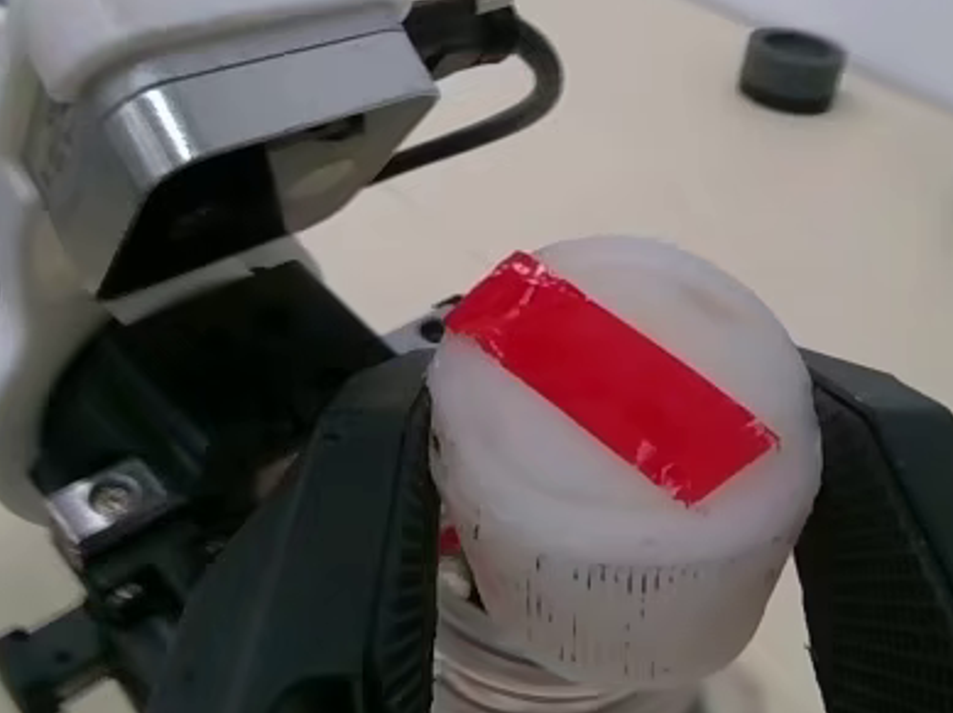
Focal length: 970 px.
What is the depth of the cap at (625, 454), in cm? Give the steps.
True span ≈ 4.0 cm
Edge pixels: (619, 238), (633, 686)
Span in pixels = √((633 − 619)² + (686 − 238)²) = 448 px
Distance = focal length × true span / span in pixels = 970 × 4.0 / 448 = 8.7 cm
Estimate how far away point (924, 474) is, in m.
0.071
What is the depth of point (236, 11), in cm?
10.4
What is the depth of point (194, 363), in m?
0.145
